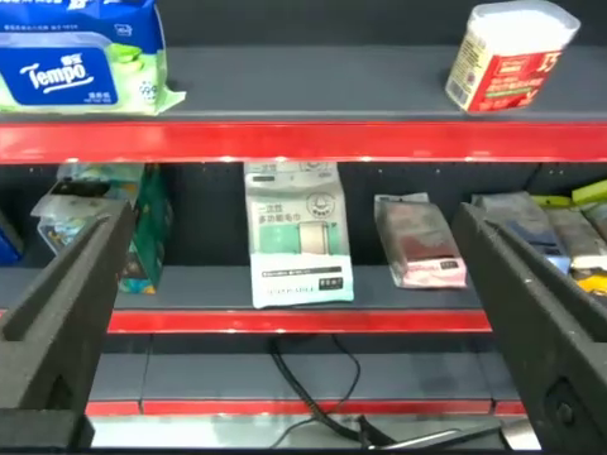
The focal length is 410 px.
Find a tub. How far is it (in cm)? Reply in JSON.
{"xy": [508, 53], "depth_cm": 35.1}
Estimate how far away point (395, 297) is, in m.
0.73
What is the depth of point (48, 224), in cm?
59.3
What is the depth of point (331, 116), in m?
0.40
